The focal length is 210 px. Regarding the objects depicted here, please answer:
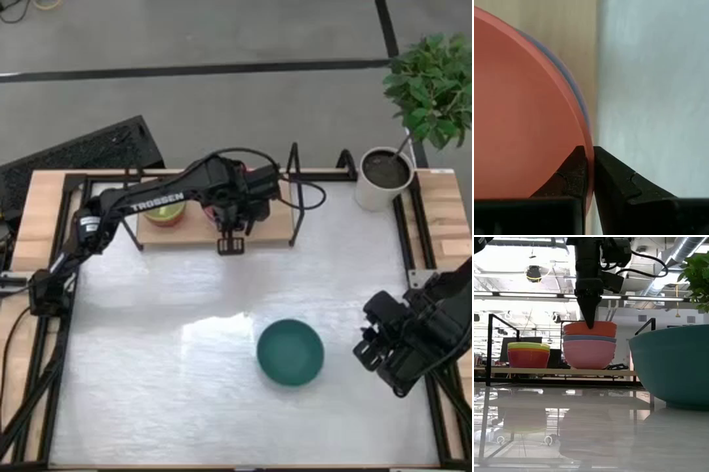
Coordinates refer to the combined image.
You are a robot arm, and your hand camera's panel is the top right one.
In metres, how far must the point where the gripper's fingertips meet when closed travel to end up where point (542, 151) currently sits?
0.04

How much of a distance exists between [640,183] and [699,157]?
0.714 ft

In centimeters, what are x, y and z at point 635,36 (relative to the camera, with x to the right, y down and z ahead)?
(4.5, -8.6, 22.9)

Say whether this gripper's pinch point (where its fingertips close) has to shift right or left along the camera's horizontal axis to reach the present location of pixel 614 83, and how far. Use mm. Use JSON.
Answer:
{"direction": "right", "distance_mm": 26}

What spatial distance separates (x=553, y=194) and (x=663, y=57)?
211 millimetres

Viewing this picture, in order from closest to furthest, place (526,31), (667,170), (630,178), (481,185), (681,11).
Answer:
(630,178) → (481,185) → (526,31) → (681,11) → (667,170)

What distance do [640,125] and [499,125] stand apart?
0.17 m

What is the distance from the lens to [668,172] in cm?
26.4

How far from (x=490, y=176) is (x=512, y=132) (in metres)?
0.04

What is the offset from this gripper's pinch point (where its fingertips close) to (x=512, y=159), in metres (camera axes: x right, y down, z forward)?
(-0.052, 0.008, 0.027)

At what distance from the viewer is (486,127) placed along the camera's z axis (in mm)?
133

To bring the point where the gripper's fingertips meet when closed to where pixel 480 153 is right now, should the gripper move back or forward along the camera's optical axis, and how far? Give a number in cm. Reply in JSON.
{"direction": "forward", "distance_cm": 2.8}

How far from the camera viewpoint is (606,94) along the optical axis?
0.809ft

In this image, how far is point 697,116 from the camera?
24.4 centimetres

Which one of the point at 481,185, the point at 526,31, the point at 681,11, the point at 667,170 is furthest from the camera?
the point at 667,170

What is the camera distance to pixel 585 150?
0.302 feet

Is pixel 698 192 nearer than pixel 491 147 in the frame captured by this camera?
No

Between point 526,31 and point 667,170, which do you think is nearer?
point 526,31

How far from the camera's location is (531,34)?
18.8 centimetres

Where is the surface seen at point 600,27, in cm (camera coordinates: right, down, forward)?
(0.9, -9.7, 22.9)

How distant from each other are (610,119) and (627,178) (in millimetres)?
183

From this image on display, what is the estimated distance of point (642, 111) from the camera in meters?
0.25

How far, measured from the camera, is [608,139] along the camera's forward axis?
260 mm

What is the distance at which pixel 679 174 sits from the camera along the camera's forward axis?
0.862 feet

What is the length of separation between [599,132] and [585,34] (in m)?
0.12

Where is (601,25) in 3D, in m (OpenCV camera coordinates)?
(0.010, -0.098, 0.229)
